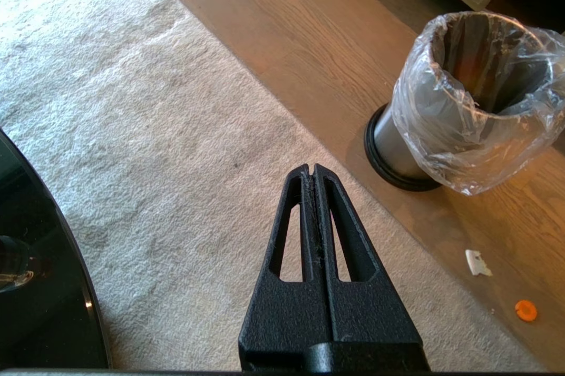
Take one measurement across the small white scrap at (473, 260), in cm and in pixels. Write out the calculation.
Actual size: about 6.1 cm
Edges: (467, 249), (482, 274)
Size in pixels = sqrt((482 - 467)^2 + (274 - 249)^2) = 29 px
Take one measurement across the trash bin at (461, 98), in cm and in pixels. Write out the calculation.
Actual size: about 23.5 cm
Edges: (404, 66), (547, 147)
Size in pixels = sqrt((547 - 404)^2 + (147 - 66)^2) = 164 px
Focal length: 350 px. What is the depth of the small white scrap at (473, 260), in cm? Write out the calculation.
Distance from the camera = focal length * actual size / size in pixels = 350 * 6.1 / 29 = 73.6 cm
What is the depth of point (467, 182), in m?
0.56
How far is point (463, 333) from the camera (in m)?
0.70
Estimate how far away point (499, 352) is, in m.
0.69
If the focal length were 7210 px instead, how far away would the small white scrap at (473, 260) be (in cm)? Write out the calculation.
Distance from the camera = focal length * actual size / size in pixels = 7210 * 6.1 / 29 = 1516.6 cm
